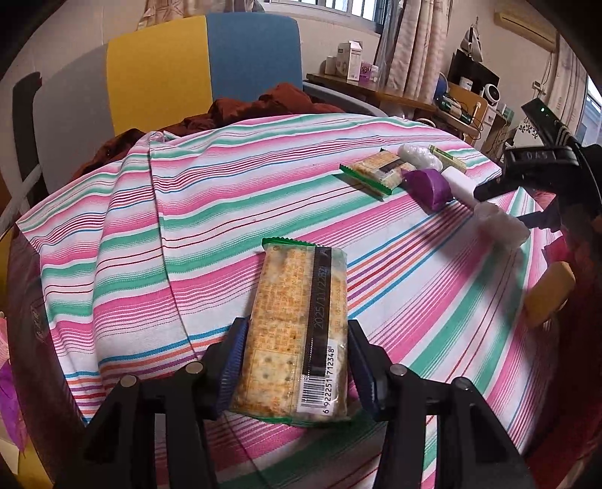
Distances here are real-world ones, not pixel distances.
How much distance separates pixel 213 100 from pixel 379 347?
882 millimetres

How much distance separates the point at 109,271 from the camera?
0.417 ft

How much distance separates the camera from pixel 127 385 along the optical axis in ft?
0.188

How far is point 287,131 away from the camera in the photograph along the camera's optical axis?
1.013 feet

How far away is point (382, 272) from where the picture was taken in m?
0.157

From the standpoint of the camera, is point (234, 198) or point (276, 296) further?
point (234, 198)

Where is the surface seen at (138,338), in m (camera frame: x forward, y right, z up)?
(0.105, -0.090, -0.043)

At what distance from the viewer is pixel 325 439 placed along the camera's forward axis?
8.5cm

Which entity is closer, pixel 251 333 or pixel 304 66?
pixel 251 333

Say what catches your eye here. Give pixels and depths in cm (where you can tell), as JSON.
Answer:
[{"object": "dark red cloth", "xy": [263, 105], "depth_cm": 38.4}, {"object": "cluttered wooden desk", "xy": [393, 97], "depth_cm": 70.4}, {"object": "yellow-orange block", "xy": [549, 293]}, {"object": "cracker packet", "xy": [294, 331], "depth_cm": 10.4}, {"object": "striped cloth", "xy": [188, 226], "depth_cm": 16.6}]

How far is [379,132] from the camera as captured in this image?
35.6 cm

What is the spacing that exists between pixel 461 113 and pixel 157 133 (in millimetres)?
1780

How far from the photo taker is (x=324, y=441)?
0.277 ft

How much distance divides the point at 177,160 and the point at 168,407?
0.863ft

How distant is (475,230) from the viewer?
206 millimetres

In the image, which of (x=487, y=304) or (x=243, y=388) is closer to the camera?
(x=243, y=388)

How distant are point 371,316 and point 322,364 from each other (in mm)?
54

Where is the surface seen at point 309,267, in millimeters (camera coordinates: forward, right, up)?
(129, 8, -2)
